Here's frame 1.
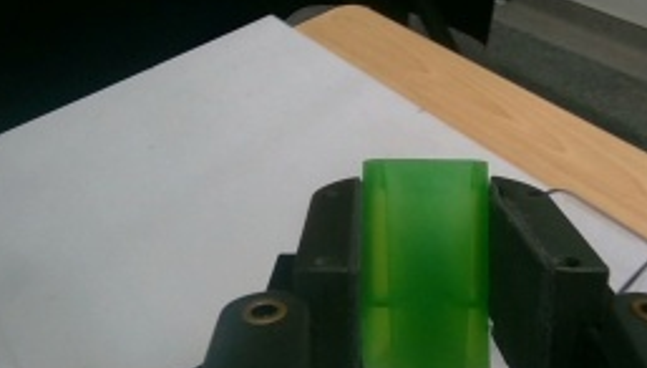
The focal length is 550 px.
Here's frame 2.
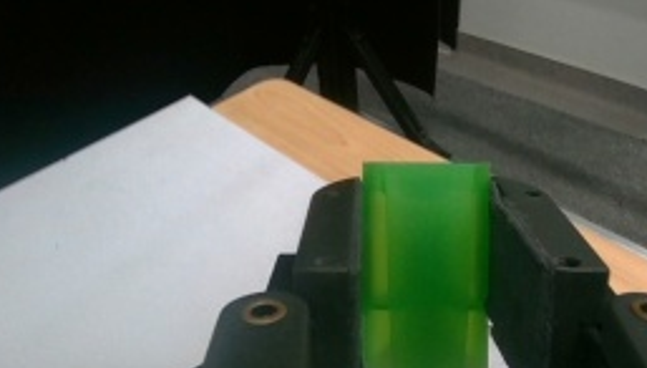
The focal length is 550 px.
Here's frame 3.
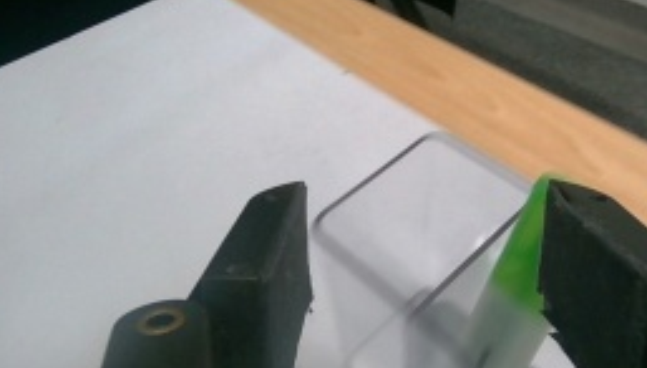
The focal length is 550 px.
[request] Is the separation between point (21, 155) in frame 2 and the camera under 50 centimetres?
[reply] no
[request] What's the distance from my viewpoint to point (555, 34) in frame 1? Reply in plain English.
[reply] Along the camera's viewing axis, point (555, 34) in frame 1 is 165.4 centimetres out.
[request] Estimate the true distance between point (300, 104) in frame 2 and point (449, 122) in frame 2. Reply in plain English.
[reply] The direct distance between point (300, 104) in frame 2 and point (449, 122) in frame 2 works out to 111.3 centimetres.
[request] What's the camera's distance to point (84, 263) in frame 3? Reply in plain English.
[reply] The range from the camera to point (84, 263) in frame 3 is 30.1 centimetres.
